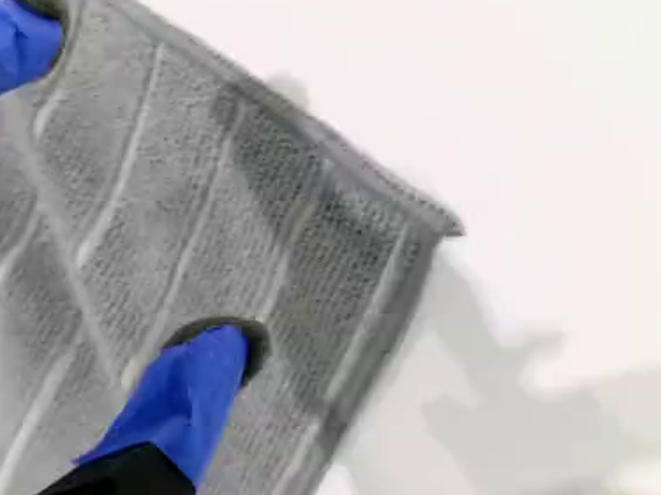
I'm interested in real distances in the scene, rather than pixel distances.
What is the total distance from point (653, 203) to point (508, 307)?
3.4 centimetres

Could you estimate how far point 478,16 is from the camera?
0.507 feet

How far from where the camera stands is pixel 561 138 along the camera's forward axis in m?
0.151

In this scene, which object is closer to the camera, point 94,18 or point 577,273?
point 577,273

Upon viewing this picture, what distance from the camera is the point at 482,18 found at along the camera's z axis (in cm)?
15.4

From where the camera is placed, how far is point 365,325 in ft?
0.581

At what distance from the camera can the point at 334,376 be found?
0.183 meters

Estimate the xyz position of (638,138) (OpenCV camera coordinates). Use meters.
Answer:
(0.055, -0.019, 0.145)

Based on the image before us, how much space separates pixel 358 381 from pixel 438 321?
0.96 inches

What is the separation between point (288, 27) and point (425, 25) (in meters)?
0.032

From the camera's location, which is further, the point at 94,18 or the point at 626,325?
the point at 94,18

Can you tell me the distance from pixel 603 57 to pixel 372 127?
0.047 metres

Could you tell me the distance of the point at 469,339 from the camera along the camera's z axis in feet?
0.548

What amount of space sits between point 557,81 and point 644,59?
15mm

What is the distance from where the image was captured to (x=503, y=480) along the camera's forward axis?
16.9cm

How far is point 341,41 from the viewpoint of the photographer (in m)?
0.170

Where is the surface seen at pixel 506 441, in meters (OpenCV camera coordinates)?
(0.037, 0.040, 0.167)

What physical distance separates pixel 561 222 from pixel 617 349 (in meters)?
0.026

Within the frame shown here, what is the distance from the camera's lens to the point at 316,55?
0.173 metres

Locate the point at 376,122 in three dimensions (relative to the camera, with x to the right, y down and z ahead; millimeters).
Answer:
(10, -26, 169)
